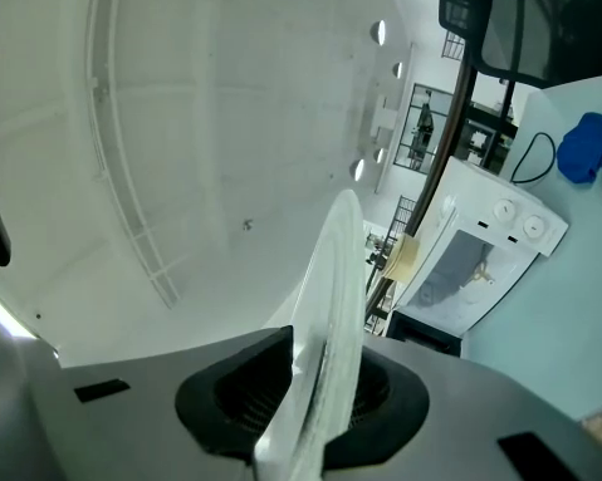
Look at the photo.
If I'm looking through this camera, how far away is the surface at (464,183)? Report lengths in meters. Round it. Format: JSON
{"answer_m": 0.29}
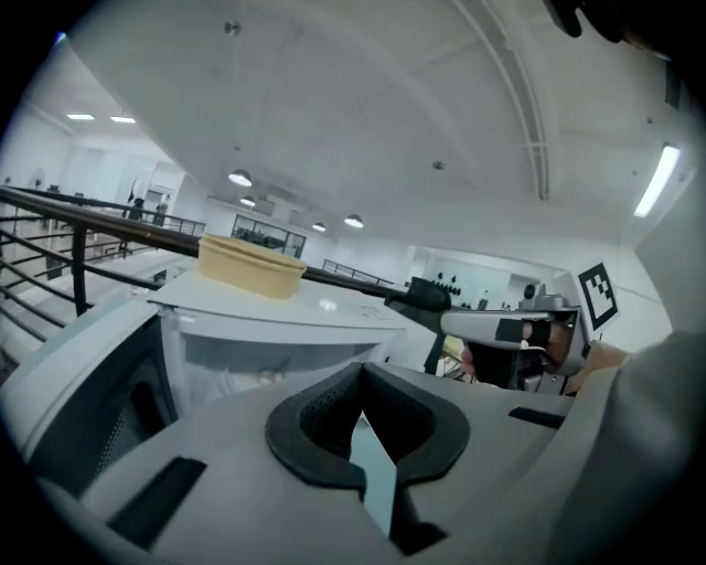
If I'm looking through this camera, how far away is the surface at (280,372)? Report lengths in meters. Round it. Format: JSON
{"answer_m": 0.35}
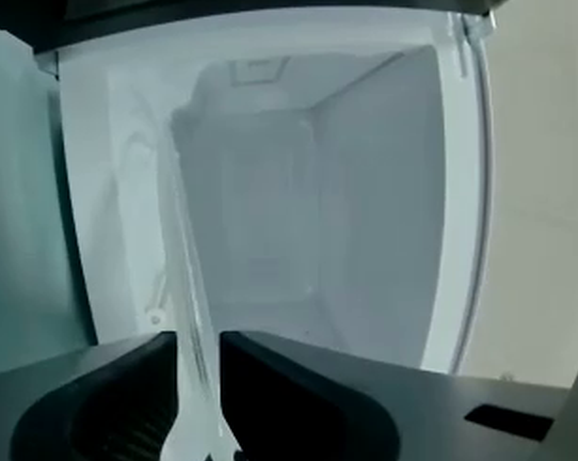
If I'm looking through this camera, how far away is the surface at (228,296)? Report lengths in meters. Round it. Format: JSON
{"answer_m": 0.43}
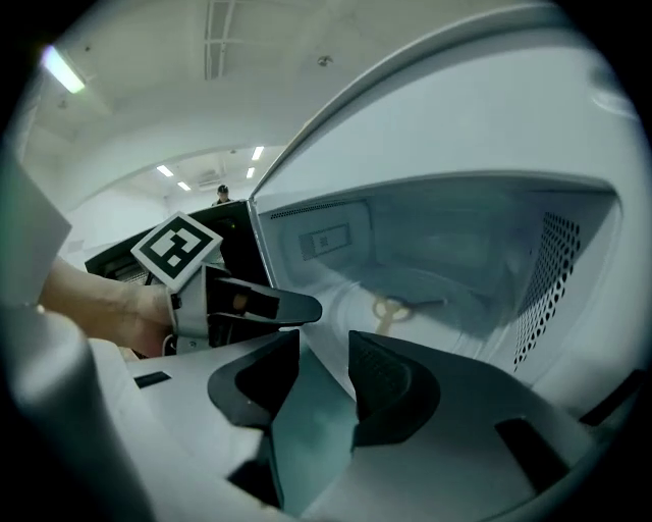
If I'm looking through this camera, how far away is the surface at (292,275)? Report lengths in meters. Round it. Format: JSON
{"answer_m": 0.29}
